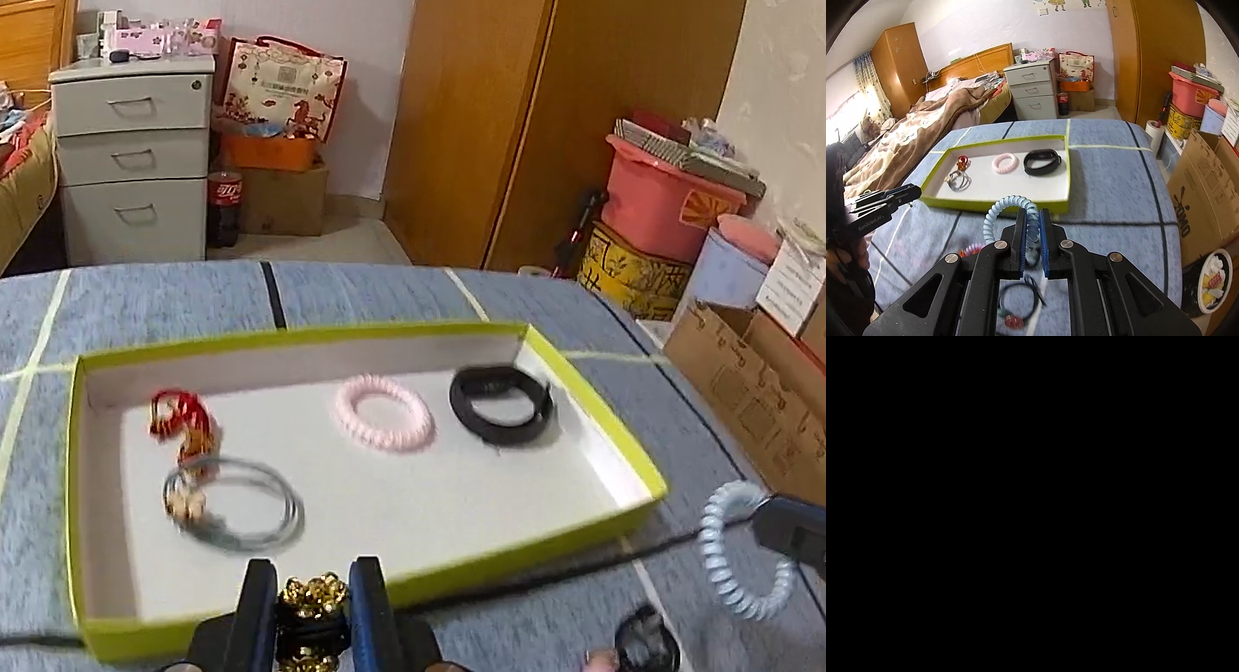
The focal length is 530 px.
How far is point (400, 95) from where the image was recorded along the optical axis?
169.3cm

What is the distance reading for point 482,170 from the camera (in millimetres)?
1192

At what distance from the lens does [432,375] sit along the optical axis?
333 mm

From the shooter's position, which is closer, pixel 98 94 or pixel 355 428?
pixel 355 428

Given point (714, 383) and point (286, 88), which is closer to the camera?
point (714, 383)

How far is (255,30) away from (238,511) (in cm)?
167.9

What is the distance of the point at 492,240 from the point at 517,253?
69 mm

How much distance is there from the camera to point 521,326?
0.352m

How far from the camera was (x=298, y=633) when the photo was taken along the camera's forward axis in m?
0.103

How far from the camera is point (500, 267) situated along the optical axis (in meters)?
1.239

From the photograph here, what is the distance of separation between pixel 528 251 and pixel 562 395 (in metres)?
0.943

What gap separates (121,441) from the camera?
0.743 feet

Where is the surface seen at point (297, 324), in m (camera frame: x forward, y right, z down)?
(0.342, -0.075, -0.008)

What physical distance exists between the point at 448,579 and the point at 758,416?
67.1 cm

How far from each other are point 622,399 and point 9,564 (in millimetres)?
388

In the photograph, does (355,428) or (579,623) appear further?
(355,428)

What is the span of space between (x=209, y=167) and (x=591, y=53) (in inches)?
41.19

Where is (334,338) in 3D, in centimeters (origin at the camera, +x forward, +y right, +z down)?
(29.4, -4.4, 0.1)

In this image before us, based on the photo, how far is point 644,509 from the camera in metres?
0.243

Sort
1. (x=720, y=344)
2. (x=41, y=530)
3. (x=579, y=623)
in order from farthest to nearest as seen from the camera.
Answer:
(x=720, y=344), (x=579, y=623), (x=41, y=530)

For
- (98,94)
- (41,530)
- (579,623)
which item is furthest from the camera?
(98,94)

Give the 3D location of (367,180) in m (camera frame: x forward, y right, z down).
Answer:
(1.869, -0.145, -0.567)

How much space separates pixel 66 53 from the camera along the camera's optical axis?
3.834 feet
